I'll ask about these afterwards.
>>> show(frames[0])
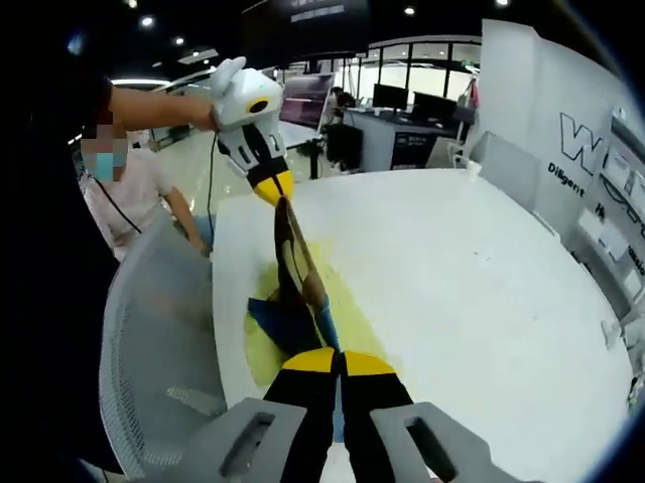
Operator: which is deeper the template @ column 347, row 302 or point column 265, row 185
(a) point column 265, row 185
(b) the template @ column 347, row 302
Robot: b
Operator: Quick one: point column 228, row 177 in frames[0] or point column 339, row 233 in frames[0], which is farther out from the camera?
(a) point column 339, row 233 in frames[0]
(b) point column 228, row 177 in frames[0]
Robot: b
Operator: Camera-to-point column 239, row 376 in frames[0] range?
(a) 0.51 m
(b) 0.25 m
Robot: b
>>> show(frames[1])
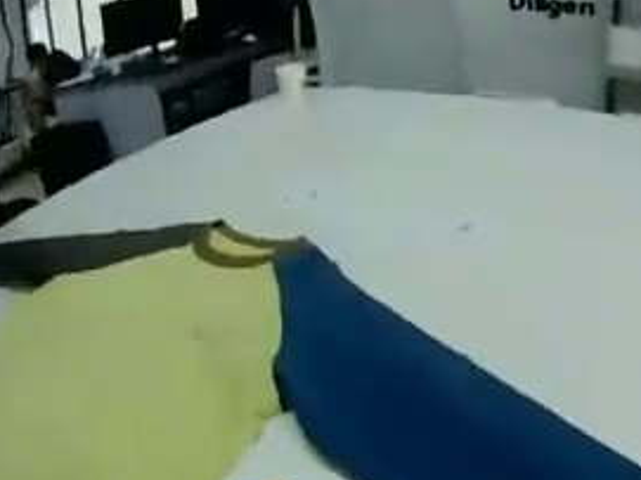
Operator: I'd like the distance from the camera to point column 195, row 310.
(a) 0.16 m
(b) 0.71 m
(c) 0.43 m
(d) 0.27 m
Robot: c
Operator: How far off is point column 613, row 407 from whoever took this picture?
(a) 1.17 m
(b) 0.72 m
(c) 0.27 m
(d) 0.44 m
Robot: c
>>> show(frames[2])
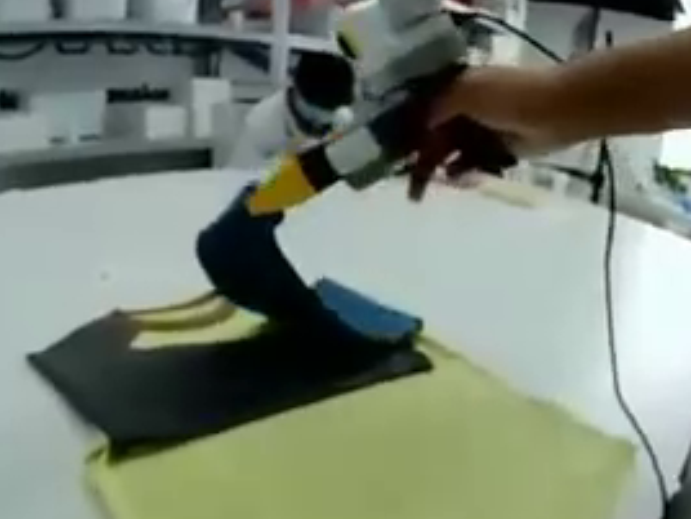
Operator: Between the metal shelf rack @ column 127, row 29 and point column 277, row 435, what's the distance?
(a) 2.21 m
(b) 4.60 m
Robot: a
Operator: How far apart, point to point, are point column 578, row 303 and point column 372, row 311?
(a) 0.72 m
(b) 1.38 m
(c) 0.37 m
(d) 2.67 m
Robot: c
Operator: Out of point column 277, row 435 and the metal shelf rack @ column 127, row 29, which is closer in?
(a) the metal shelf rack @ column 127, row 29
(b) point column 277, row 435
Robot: b
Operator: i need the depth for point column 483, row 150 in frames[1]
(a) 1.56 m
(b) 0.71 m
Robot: b
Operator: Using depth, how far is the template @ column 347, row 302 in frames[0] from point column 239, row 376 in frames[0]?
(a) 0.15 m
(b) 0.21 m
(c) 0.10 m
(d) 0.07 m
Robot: b
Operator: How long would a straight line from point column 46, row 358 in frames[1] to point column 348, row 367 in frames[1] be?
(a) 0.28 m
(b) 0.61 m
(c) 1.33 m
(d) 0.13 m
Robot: a
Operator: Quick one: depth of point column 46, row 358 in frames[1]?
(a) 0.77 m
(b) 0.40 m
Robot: b
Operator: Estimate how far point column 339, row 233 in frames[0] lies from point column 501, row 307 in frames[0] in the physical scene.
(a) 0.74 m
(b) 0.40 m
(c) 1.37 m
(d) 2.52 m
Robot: b
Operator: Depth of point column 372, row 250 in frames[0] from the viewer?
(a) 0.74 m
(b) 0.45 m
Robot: b
